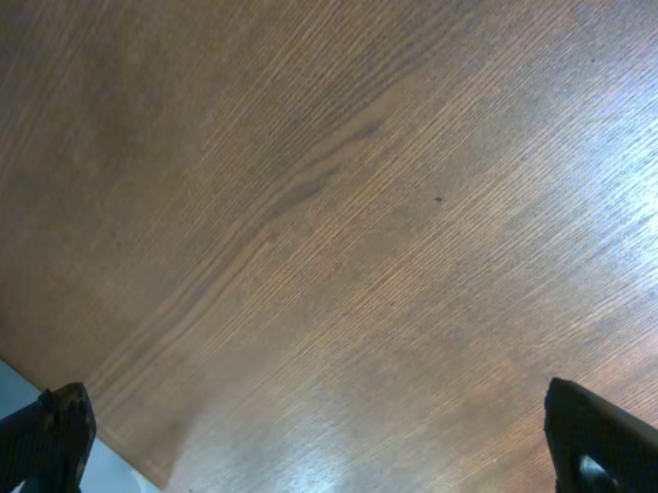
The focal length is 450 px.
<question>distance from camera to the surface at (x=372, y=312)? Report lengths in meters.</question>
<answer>Depth: 0.310 m.</answer>
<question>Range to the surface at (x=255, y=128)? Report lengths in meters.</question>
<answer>It's 0.274 m away.</answer>
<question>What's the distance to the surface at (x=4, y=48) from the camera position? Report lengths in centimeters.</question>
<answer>Roughly 27.5 cm from the viewpoint.</answer>
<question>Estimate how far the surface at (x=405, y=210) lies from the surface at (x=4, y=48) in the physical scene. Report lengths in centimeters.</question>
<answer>Close to 27.8 cm.</answer>
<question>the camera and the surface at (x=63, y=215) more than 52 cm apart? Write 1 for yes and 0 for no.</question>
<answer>0</answer>
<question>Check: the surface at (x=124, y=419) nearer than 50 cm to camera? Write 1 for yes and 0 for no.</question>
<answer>1</answer>
